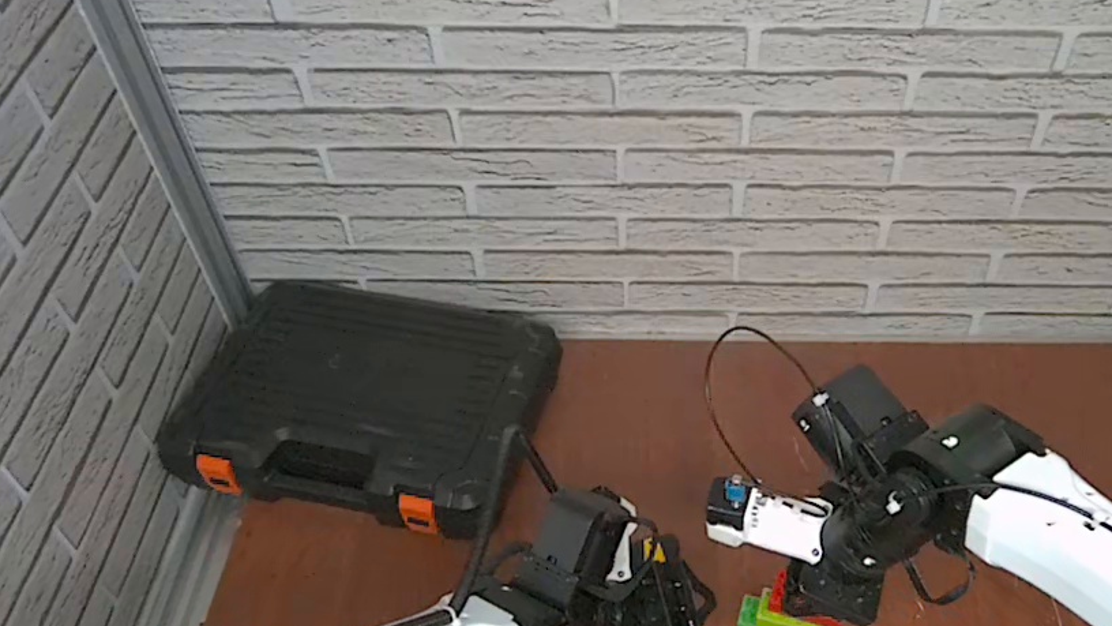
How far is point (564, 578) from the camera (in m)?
0.724
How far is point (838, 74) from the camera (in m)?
1.002
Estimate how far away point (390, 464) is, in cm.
101.5
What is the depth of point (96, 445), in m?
0.932
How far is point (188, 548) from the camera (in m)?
1.091
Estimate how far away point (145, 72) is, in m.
0.959
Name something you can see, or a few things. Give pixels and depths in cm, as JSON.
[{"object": "black plastic tool case", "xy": [409, 412], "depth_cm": 107.5}]
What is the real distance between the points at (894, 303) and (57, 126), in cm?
90.1
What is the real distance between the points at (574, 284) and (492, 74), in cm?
28.3
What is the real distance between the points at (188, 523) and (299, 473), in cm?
17.5
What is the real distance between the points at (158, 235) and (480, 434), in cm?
40.8
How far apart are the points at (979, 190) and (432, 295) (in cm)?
66.0
